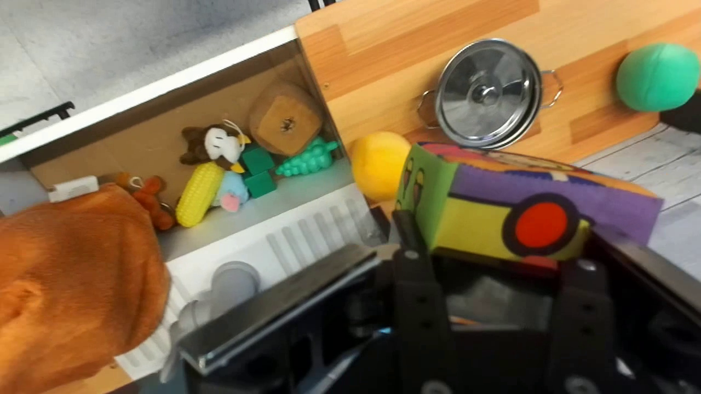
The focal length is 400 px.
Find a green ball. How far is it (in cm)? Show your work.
Location: (658, 70)
Endpoints: (658, 43), (658, 111)
Span in the image = 111 − 43 = 68 px
Real span ≈ 6.1 cm
Distance from the camera = focal length × real span ÷ span in the image = 400 × 6.1 ÷ 68 = 35.9 cm
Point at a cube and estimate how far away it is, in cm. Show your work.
Location: (259, 182)
Endpoints: (247, 187), (271, 176)
Span in the image = √((271 − 247)² + (187 − 176)²) = 26 px
Real span ≈ 3.1 cm
Distance from the camera = focal length × real span ÷ span in the image = 400 × 3.1 ÷ 26 = 47.7 cm
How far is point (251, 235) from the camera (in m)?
0.425
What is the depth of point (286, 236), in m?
0.428
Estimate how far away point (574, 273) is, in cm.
10.9
